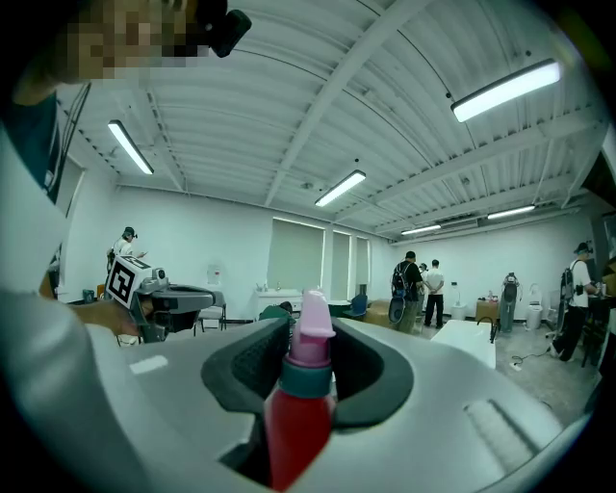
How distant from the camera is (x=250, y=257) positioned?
128.57 inches

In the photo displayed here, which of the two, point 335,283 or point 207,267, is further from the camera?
point 335,283

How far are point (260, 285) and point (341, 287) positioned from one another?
2.50m

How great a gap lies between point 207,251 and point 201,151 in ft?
6.62

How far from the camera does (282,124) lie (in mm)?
1429

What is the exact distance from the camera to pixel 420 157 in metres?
1.61

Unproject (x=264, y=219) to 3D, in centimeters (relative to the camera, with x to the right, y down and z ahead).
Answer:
(-108.7, -68.0, 351.0)

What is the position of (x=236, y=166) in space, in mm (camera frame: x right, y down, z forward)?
(-1243, -1396, 2196)

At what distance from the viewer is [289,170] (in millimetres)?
2114

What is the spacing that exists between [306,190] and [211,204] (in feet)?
7.32

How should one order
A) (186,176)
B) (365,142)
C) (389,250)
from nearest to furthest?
(365,142) < (186,176) < (389,250)

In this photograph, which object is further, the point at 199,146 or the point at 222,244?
the point at 222,244

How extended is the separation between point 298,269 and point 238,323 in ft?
6.58

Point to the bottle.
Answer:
[300, 415]

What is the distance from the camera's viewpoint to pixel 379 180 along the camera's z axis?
7.761 feet

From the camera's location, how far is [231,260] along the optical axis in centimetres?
305.7

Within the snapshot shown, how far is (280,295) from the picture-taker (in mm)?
3014

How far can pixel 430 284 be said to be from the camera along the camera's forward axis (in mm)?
3146
